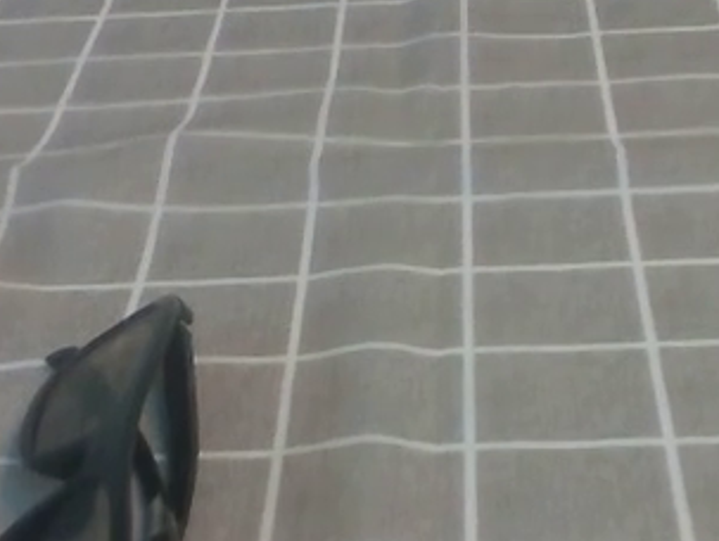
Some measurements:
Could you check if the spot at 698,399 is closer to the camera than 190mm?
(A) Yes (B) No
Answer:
B
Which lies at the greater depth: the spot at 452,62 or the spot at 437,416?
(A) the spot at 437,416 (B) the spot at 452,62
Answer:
B
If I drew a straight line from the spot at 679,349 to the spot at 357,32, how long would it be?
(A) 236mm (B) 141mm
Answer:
A
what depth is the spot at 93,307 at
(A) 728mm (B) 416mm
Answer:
B
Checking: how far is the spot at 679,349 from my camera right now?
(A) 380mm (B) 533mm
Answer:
A
